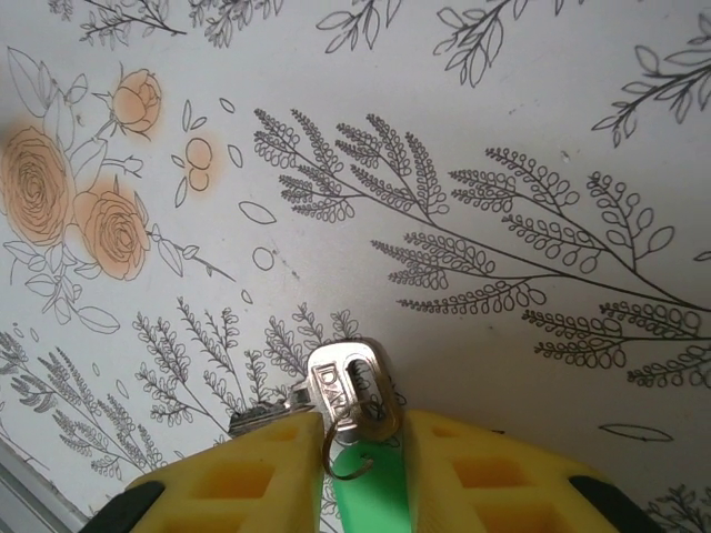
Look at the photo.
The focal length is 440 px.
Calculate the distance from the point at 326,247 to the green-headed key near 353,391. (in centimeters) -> 3.4 cm
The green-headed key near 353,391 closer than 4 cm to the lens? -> No
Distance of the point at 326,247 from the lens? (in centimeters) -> 9.9 cm
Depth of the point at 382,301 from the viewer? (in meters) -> 0.095 m
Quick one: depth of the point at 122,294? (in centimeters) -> 13.3 cm
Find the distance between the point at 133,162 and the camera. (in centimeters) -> 12.2 cm
